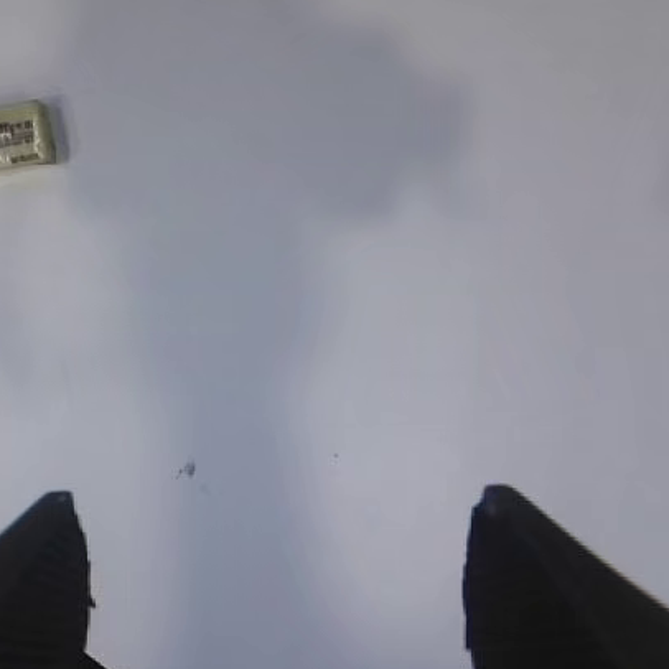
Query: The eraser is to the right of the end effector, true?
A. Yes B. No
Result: B. No
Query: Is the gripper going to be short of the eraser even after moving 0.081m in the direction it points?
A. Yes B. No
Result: A. Yes
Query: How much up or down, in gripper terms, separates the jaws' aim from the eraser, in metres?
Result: up by 0.020m
